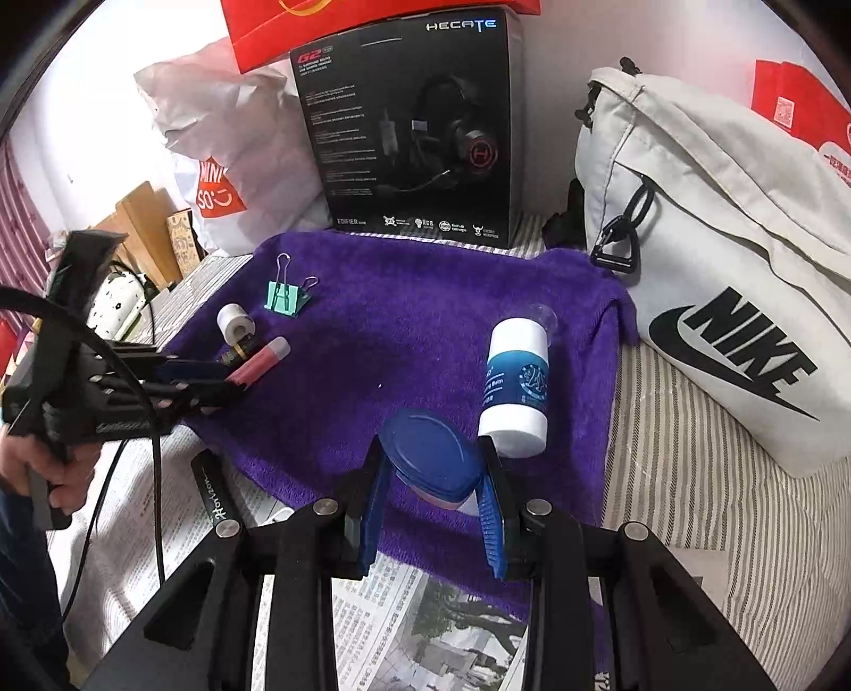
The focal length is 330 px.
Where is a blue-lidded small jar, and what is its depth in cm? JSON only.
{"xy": [432, 455], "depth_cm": 9.5}
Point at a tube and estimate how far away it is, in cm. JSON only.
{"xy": [515, 386], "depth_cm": 16.2}
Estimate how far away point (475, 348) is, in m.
0.223
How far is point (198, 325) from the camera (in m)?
0.240
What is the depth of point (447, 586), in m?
0.136
